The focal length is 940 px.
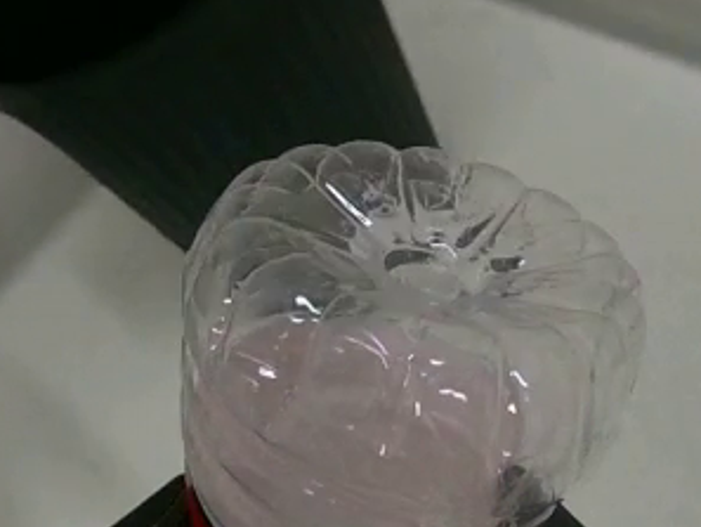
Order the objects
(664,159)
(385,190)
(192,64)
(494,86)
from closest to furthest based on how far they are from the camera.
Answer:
(385,190) → (192,64) → (664,159) → (494,86)

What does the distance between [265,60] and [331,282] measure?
35.8cm

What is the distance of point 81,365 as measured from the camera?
0.738 m

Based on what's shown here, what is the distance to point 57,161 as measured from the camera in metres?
0.890

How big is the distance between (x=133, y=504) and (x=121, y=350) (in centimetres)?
13.3

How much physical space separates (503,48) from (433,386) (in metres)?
0.654

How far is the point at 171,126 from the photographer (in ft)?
1.559

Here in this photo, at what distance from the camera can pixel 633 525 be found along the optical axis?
497 millimetres

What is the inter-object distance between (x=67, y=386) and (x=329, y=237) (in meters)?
0.642

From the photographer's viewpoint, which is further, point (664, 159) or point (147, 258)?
point (147, 258)

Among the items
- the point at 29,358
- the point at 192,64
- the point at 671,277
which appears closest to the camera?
the point at 192,64

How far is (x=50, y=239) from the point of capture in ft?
2.741

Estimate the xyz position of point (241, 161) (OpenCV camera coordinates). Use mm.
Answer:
(-57, -53, 509)

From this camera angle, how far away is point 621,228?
0.606 metres

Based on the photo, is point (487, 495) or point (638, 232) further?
point (638, 232)

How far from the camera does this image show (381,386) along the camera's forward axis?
0.389 ft

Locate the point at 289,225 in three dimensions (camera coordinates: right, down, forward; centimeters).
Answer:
(-0.9, -0.5, 13.7)

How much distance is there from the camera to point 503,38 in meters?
0.744

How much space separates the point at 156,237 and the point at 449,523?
2.261ft

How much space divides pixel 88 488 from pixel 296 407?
23.47 inches

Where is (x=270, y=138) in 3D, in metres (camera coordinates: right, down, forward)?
(-0.042, -0.065, 0.505)

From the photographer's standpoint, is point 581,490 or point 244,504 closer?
point 244,504

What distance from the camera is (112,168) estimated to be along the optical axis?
51.3 cm
